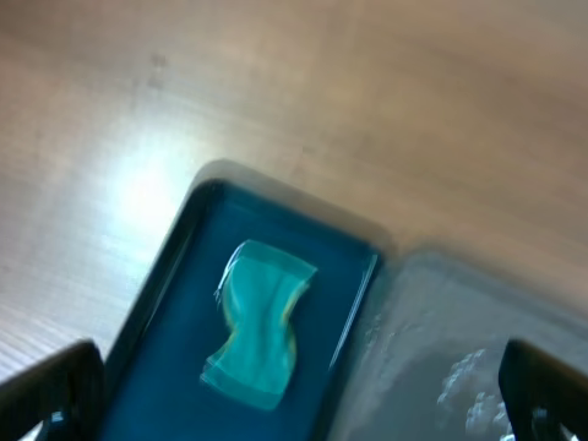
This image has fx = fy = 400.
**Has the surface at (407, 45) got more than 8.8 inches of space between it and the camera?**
Yep.

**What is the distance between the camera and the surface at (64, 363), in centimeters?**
The depth is 8 centimeters.

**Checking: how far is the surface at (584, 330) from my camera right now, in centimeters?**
Around 37 centimeters.

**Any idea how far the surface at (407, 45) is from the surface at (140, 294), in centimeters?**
Estimated: 37 centimeters.

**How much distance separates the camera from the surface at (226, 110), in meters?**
The camera is 0.40 meters from the surface at (226, 110).

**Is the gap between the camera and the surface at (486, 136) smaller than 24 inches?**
Yep.

